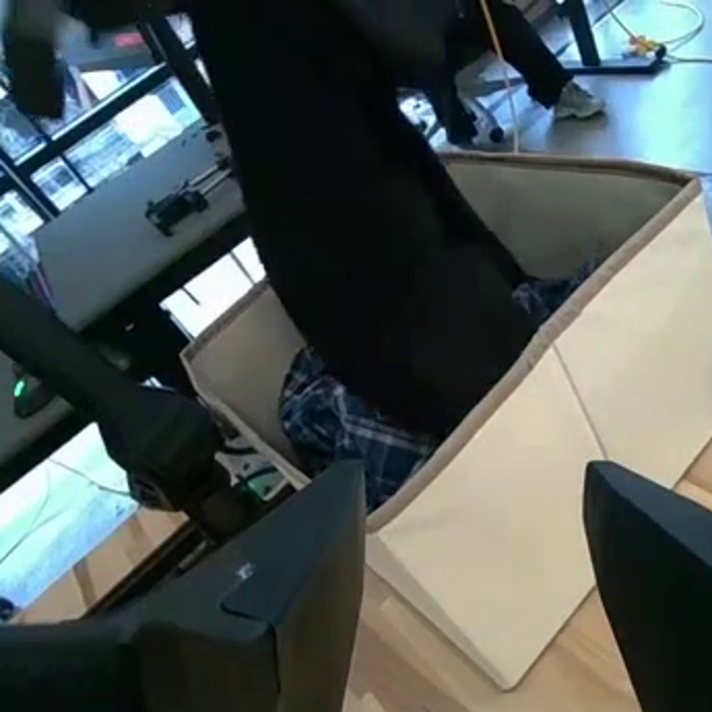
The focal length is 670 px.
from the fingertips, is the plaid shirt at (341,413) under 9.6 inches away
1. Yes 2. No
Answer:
2
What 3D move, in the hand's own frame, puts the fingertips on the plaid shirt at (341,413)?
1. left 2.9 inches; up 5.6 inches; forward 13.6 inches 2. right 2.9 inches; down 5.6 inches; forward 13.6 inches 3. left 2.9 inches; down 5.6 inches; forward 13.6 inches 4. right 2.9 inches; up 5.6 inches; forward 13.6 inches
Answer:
3
